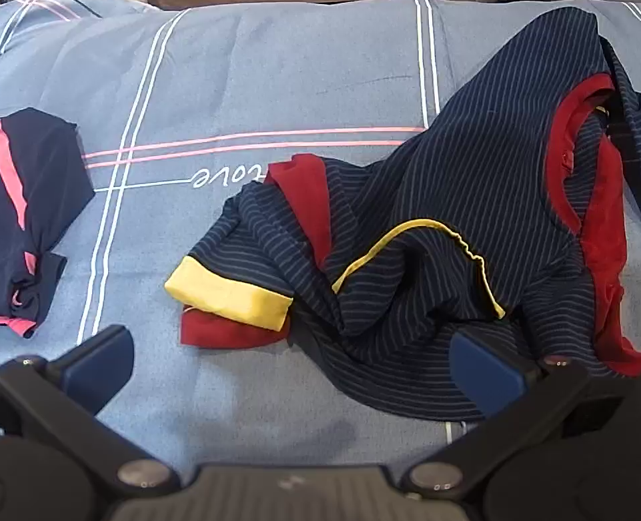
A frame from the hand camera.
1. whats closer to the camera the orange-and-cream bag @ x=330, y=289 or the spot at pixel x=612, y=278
I can't find the orange-and-cream bag in this picture.
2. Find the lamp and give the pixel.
No lamp in view, so I can't say.
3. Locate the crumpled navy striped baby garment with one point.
x=471, y=209
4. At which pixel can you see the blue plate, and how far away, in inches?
I can't find the blue plate in this picture.
